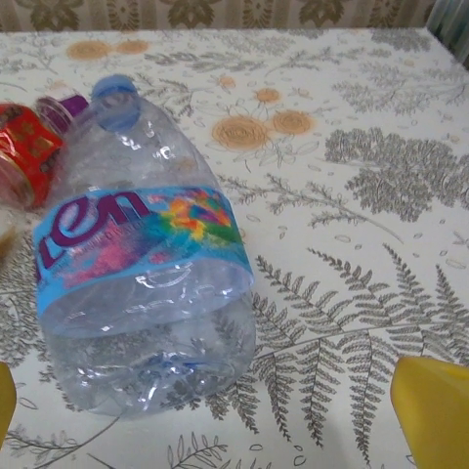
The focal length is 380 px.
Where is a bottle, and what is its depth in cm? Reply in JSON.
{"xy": [147, 317], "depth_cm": 13.7}
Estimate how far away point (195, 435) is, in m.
0.150
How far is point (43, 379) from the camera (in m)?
0.163
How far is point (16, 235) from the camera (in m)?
0.210
